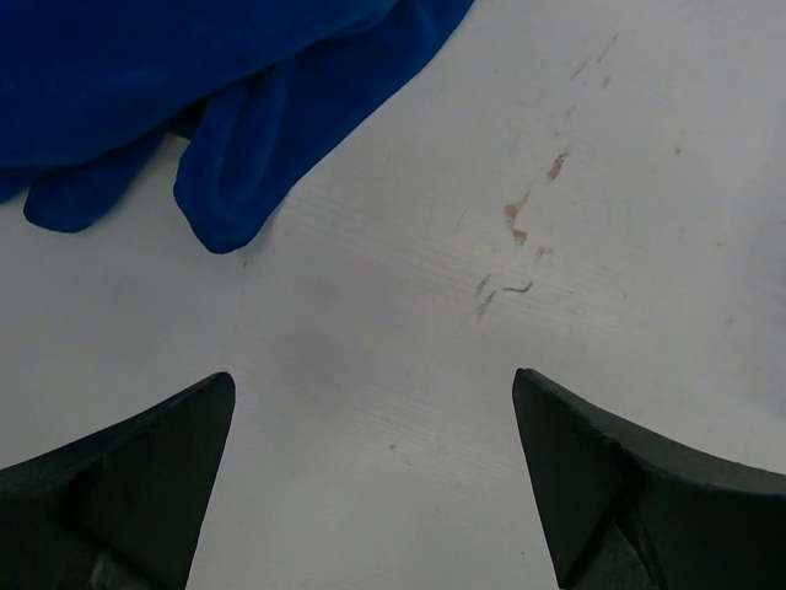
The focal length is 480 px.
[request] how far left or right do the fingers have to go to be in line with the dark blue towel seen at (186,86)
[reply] Left: 7.4cm
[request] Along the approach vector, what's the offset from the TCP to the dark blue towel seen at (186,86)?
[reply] 10.3cm
